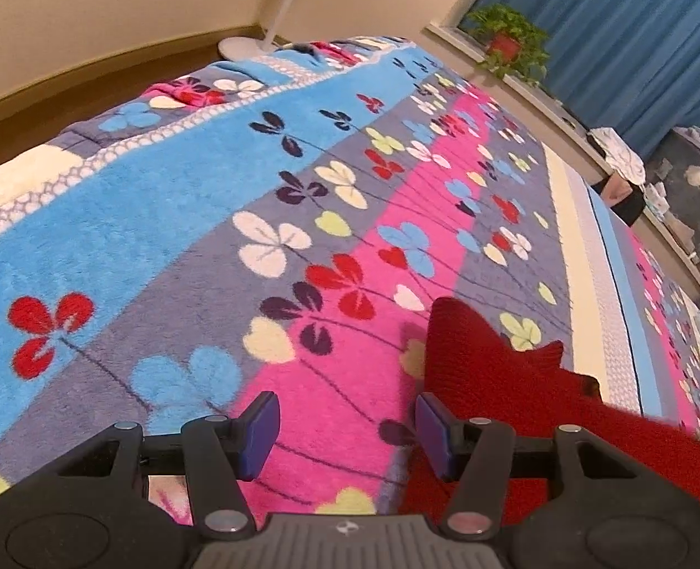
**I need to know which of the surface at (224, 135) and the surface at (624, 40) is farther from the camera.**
the surface at (624, 40)

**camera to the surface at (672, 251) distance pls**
5.3 ft

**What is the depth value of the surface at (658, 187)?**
5.3 ft

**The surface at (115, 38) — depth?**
3.4 ft

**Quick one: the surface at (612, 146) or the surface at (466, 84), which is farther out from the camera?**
the surface at (612, 146)

